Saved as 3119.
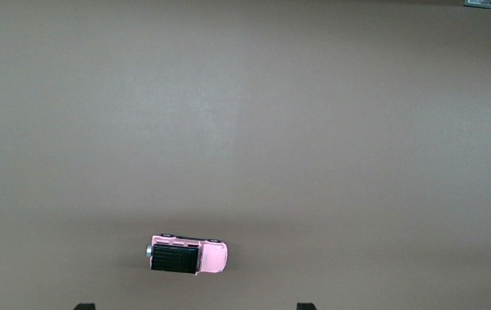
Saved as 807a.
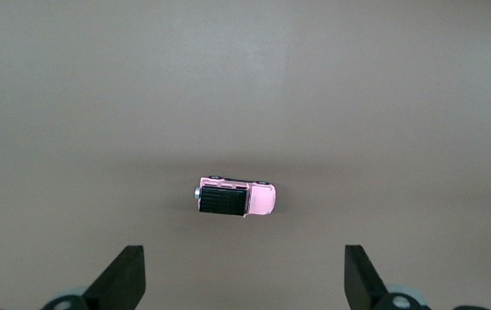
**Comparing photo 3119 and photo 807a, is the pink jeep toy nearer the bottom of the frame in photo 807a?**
No.

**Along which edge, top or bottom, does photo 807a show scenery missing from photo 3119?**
Bottom.

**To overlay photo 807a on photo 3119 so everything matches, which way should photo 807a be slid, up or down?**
Down.

